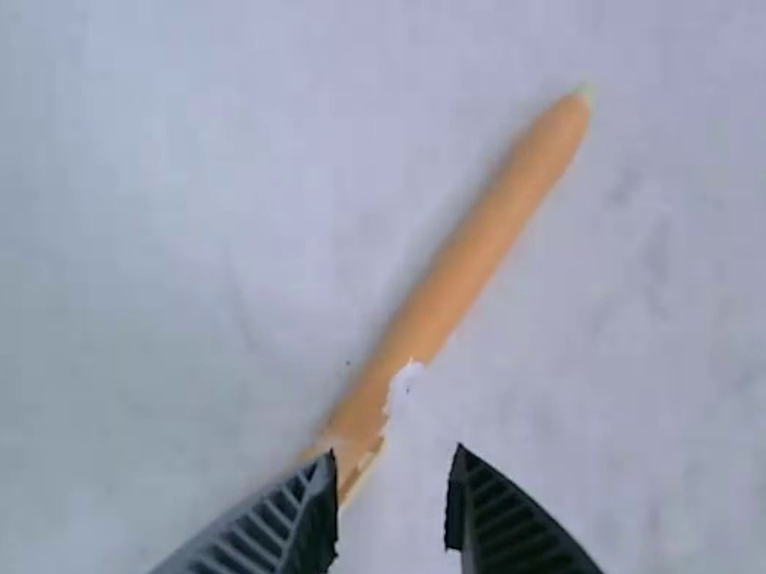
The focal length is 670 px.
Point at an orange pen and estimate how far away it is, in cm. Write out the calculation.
Location: (481, 258)
Opposite edges: (427, 271), (474, 302)
Span in pixels = √((474 − 427)² + (302 − 271)²) = 56 px
Real span ≈ 1.2 cm
Depth = focal length × real span / span in pixels = 670 × 1.2 / 56 = 14.4 cm
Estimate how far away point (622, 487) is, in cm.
14.9
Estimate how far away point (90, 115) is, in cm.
14.7
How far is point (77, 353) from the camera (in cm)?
15.1
